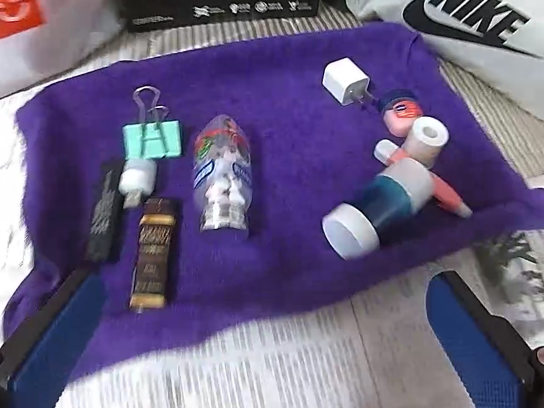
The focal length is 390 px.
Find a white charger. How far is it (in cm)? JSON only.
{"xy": [347, 81], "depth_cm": 30.6}
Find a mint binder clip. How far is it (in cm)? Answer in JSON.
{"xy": [153, 139], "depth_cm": 27.9}
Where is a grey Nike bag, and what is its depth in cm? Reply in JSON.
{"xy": [512, 9], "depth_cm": 28.3}
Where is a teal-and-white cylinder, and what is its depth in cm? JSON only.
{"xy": [372, 211], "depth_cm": 22.5}
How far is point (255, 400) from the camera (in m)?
0.193
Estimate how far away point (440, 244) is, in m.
0.220
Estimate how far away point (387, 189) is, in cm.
23.4
